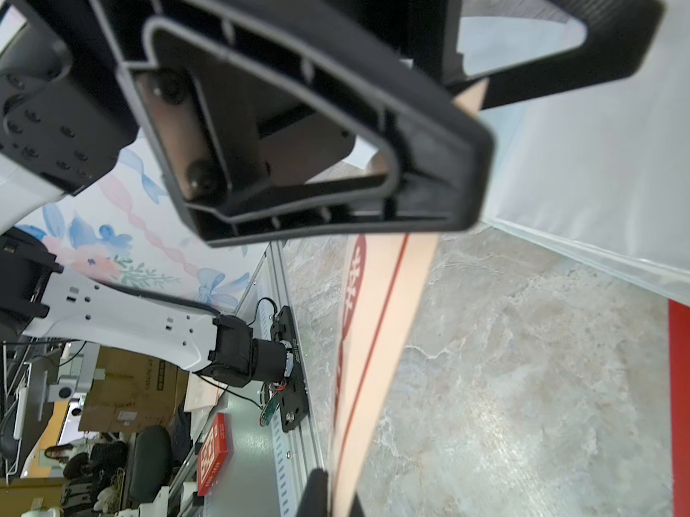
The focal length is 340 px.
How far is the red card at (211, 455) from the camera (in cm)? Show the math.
Physical span ≈ 15.8 cm
Opposite edges: (198, 488), (225, 424)
Span in the image = √((225 − 198)² + (488 − 424)²) = 69 px
Distance = focal length × physical span / span in the image = 340 × 15.8 / 69 = 77.9 cm
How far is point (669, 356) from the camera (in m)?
0.188
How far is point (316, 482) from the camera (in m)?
0.085
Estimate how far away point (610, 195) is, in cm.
22.8
